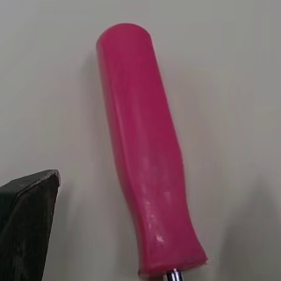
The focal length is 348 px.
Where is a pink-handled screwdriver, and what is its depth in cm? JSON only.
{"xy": [149, 174], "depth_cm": 10.1}
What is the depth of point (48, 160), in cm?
11.9
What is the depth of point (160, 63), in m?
0.143
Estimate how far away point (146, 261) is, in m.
0.092
